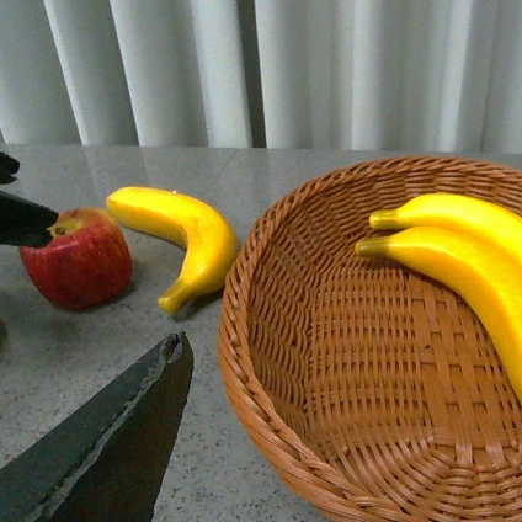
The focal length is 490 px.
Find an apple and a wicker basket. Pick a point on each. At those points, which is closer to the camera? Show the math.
Apple: pixel (81, 270), depth ≈ 33.4 cm
Wicker basket: pixel (366, 381), depth ≈ 28.1 cm
Compare the depths: 28.1 < 33.4
Closer to the camera: wicker basket
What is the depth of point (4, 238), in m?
0.281
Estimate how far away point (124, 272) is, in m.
0.368
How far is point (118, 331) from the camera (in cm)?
33.7
